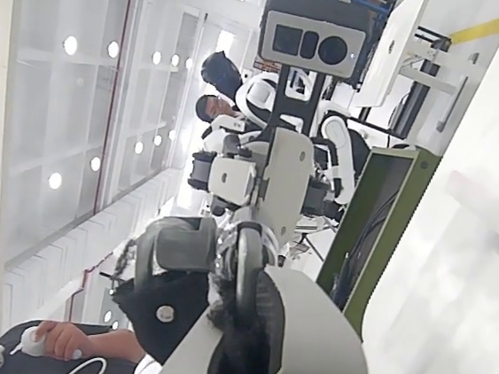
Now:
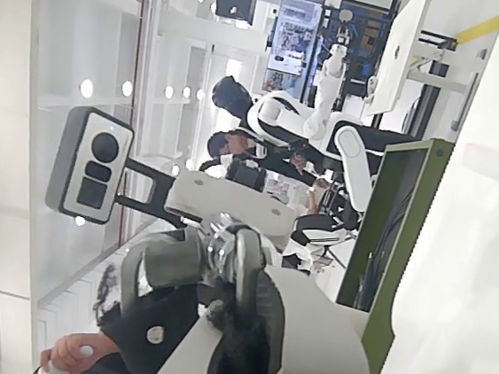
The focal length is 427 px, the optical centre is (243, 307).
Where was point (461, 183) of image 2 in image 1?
[442, 207]
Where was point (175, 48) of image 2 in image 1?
[166, 12]
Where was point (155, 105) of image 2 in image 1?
[141, 71]
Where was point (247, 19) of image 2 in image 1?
out of view
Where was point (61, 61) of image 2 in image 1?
[46, 14]
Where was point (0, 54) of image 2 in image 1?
out of view
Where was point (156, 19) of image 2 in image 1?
out of view
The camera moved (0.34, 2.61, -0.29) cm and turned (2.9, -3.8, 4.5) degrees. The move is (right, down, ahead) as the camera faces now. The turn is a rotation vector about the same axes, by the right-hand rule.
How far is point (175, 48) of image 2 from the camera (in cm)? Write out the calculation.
In image 1: (166, 12)
Lens distortion: too large to triangulate
Estimated depth ≈ 555.5 cm
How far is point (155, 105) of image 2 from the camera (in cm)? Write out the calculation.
In image 1: (141, 71)
Lens distortion: small
Without the rotation = (141, 71) rotated by (-2.9, 3.8, -4.5) degrees = (156, 109)
Disparity in y = 109 - 105 = 4 px, too small to triangulate
Estimated depth ≈ 575.7 cm
